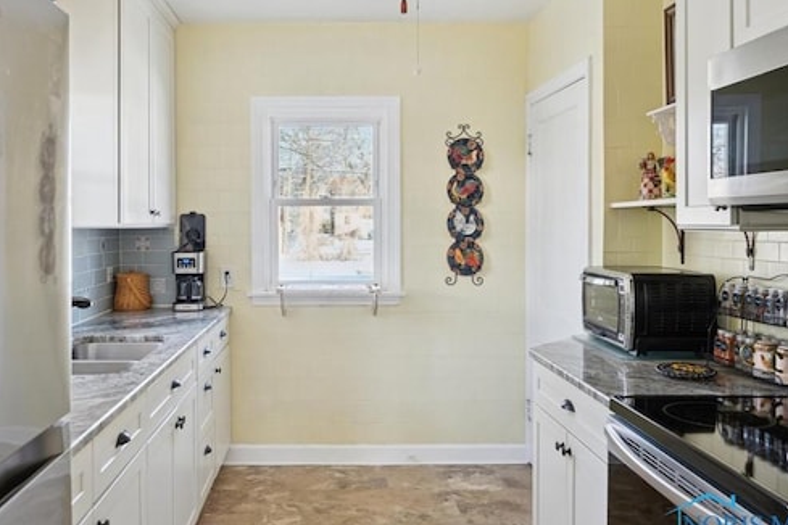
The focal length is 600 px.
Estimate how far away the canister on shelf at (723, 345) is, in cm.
205.5
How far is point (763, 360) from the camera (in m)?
1.854
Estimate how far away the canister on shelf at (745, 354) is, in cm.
195.3
